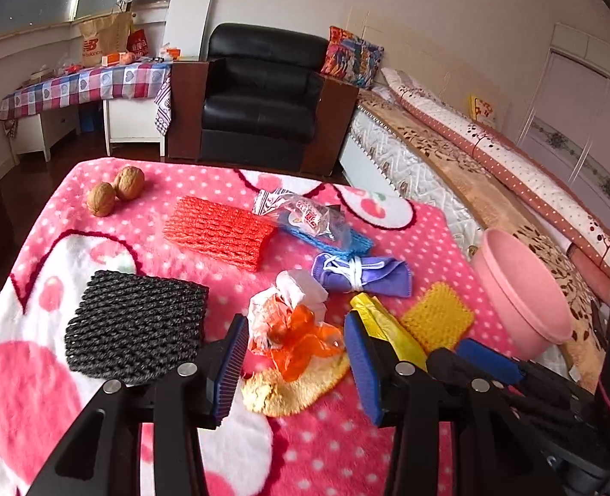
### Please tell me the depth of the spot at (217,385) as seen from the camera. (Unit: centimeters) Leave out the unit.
7.1

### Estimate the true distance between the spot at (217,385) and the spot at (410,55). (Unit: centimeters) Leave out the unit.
217.2

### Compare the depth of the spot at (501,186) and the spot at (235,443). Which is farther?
spot at (501,186)

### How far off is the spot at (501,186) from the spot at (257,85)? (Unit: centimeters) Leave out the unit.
139.5

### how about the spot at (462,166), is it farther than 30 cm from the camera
yep

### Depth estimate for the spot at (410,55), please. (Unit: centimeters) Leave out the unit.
145.7

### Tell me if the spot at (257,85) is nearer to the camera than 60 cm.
nope

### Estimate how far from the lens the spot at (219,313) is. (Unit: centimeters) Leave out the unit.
18.0

